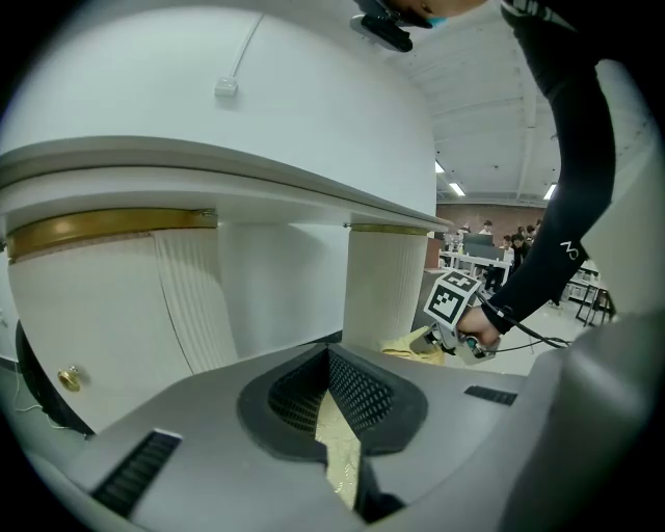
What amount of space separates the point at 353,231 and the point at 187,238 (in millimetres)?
450

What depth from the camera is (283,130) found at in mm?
535

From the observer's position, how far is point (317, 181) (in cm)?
13.5

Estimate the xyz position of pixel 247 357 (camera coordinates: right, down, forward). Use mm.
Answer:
(-398, 441, 643)

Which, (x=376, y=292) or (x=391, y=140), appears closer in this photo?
(x=376, y=292)

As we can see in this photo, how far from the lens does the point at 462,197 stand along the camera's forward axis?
4.074 meters

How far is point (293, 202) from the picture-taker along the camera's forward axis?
0.468 ft

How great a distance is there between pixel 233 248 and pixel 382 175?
96.5cm

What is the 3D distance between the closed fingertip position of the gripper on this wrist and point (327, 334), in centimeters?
87.1

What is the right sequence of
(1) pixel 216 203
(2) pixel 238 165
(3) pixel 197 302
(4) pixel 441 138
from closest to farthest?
(2) pixel 238 165, (1) pixel 216 203, (3) pixel 197 302, (4) pixel 441 138

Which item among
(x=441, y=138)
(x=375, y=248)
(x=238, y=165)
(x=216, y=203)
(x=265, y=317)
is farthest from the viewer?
(x=441, y=138)

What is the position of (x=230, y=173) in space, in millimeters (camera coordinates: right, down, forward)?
(-73, -68, 93)

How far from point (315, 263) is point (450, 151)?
3.687 m

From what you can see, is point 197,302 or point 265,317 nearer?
point 197,302

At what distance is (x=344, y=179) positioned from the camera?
76.1cm

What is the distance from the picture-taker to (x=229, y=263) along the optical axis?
1.785 feet

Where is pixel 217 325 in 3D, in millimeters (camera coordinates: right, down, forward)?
(-187, 98, 219)

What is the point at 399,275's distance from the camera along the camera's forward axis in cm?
44.4

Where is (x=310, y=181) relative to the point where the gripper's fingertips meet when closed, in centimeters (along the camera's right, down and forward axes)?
(-2.7, -13.1, 2.2)

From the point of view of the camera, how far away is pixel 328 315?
0.880m

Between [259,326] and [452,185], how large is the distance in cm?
511.1

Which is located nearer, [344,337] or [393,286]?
[393,286]

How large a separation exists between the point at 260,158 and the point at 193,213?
0.449ft

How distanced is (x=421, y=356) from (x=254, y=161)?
0.407 meters

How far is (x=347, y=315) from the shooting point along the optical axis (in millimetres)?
582

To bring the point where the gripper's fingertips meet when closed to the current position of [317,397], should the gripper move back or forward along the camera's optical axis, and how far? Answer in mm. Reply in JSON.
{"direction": "back", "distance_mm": 22}

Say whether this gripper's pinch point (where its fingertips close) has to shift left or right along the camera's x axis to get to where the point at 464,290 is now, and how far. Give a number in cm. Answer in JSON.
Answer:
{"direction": "right", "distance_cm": 20.6}
